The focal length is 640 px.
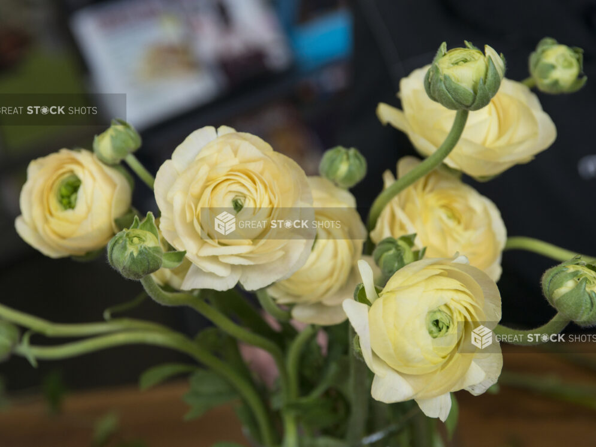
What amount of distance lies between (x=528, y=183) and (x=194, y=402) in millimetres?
453

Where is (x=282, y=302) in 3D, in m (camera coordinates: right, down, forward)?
(-0.01, 0.03, 0.25)

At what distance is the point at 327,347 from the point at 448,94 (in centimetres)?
13

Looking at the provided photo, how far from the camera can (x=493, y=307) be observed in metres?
0.20

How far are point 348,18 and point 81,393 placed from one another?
0.76 m

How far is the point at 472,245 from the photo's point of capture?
0.25 metres

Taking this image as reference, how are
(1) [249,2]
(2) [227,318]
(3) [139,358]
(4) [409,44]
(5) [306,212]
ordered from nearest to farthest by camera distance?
(5) [306,212] → (2) [227,318] → (4) [409,44] → (1) [249,2] → (3) [139,358]

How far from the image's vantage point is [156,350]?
4.37 ft

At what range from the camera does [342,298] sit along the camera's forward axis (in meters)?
0.25

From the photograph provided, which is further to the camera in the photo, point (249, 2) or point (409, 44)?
point (249, 2)

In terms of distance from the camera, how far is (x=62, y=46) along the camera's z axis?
157cm

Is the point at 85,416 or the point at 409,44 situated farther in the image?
the point at 409,44

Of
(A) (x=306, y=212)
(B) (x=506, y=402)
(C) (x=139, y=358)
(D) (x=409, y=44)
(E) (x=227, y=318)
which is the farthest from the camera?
(C) (x=139, y=358)

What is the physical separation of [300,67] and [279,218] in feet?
3.00

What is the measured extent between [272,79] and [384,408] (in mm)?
841

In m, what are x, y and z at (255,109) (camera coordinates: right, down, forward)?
(-0.07, -0.19, 1.07)

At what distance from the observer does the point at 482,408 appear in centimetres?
52

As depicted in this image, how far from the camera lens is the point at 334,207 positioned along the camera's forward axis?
246mm

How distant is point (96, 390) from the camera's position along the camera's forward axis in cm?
60

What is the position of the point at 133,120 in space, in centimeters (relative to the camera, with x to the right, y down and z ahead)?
(-25, -15, 96)

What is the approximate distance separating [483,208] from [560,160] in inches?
17.1

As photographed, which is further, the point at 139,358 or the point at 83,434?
the point at 139,358

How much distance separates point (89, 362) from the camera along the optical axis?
1.40 m
